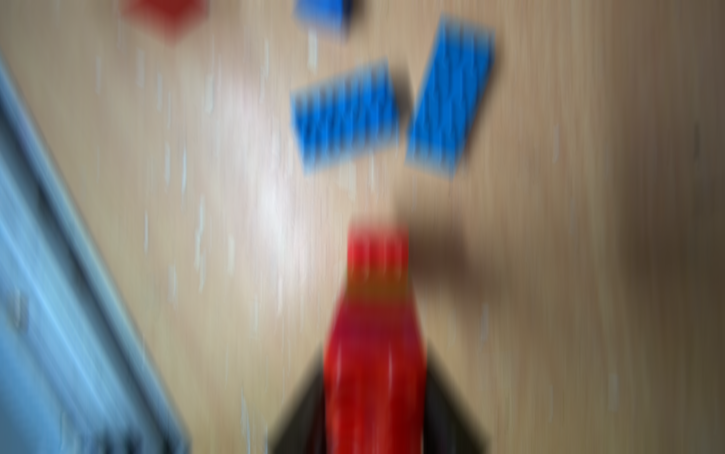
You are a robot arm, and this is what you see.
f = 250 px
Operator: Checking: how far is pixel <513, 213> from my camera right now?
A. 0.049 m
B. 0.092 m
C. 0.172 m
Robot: C
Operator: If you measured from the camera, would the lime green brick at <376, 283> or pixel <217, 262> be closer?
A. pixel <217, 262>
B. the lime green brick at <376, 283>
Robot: B
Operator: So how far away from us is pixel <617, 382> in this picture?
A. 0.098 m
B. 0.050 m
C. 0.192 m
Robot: C
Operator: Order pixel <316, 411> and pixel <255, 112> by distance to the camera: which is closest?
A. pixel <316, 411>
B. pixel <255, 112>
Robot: A
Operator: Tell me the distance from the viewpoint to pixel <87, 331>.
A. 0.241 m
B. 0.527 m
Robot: A
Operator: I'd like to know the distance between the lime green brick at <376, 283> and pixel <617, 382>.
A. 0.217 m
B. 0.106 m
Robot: A
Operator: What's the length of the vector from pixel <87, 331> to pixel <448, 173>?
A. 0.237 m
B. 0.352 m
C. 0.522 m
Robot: B
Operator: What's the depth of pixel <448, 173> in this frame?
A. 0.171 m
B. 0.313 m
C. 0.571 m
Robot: A
